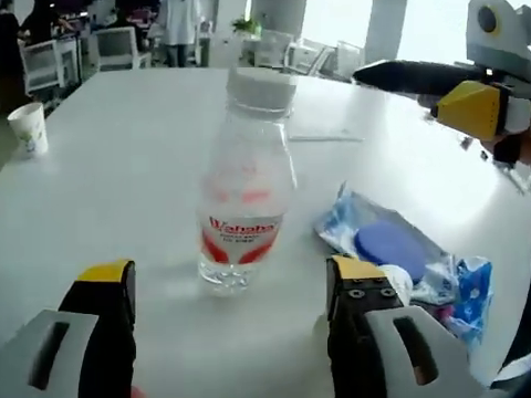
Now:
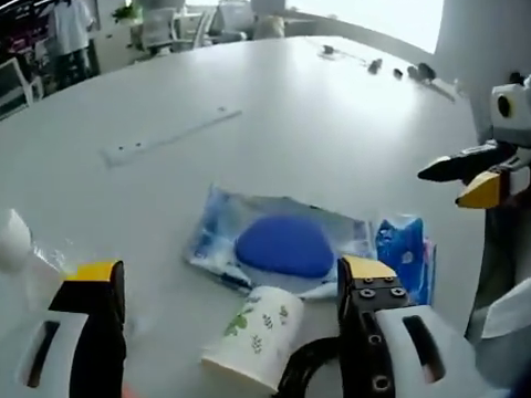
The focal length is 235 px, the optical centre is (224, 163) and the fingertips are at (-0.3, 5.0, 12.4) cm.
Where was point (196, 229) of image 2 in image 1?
[328, 211]
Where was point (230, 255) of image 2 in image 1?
[351, 242]
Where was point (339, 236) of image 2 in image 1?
[429, 257]
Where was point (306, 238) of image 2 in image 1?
[407, 249]
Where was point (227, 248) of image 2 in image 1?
[349, 234]
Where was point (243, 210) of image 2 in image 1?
[364, 210]
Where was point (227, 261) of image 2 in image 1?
[348, 245]
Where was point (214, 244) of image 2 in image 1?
[339, 228]
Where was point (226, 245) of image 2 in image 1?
[348, 232]
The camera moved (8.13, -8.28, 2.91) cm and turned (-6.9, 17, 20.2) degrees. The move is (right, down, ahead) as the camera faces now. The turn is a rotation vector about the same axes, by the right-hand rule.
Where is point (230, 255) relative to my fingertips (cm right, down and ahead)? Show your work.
Match in image 1: (351, 242)
Lens distortion: significant, but it mostly cancels in the depth
With the camera's turn undone = (351, 242) rotated by (6.9, -17, -20.2) degrees = (282, 174)
Parallax in y = 174 - 255 = -81 px
Pixels from centre = 174 - 163 = 11 px
Depth = (focal length · move down - pixels from centre · move ahead) / parallax = (235 · (-8.28) - 11 · 2.91) / (-81) = (-1945.8 - 32.01) / (-81) = -1977.81 / (-81) = 24.4 cm
Right of the camera ≈ 0.7 cm
Down from the camera ≈ 10.2 cm
Offset = (right, down, depth) - fingertips = (0.7, 10.2, 24.4) - (-0.3, 5.0, 12.4) = (1.0, 5.2, 12.0) cm
Would the fingertips close on that exact spot? no
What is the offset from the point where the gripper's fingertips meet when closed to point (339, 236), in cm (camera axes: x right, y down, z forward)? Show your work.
Match in image 1: (429, 257)
Lens distortion: significant, but it mostly cancels in the depth
With the camera's turn undone = (429, 257) rotated by (6.9, -17, -20.2) degrees = (338, 162)
Parallax in y = 162 - 236 = -74 px
Pixels from centre = 162 - 163 = -1 px
Depth = (focal length · move down - pixels from centre · move ahead) / parallax = (235 · (-8.28) - (-1) · 2.91) / (-74) = (-1945.8 - (-2.91)) / (-74) = -1942.89 / (-74) = 26.3 cm
Right of the camera ≈ 14.6 cm
Down from the camera ≈ 9.3 cm
Offset = (right, down, depth) - fingertips = (14.6, 9.3, 26.3) - (-0.3, 5.0, 12.4) = (14.9, 4.3, 13.9) cm
Would the fingertips close on that exact spot? no
